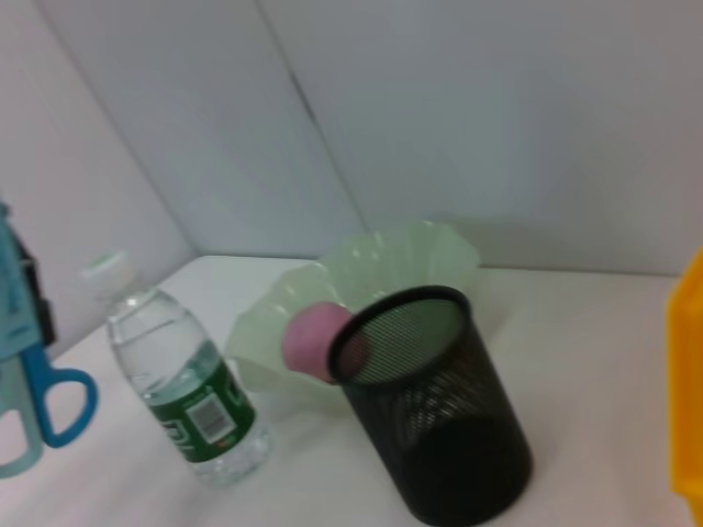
In the real world, how long is the bottle? (in m) Round it. Answer in a sentence.

The estimated length of the bottle is 0.18m.

the bottle vs the pen holder located at (x=441, y=367), which is further away
Answer in a sentence.

When the bottle and the pen holder located at (x=441, y=367) are compared by camera distance, the farther is the bottle.

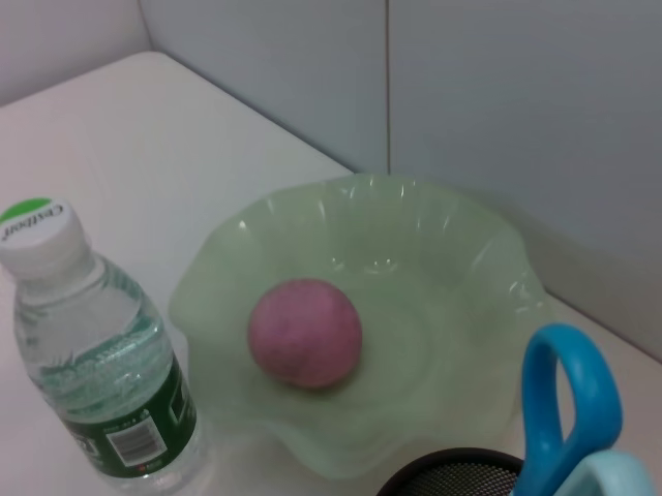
the bottle vs the green fruit plate, which is further away
Answer in a sentence.

When the bottle and the green fruit plate are compared by camera distance, the farther is the green fruit plate.

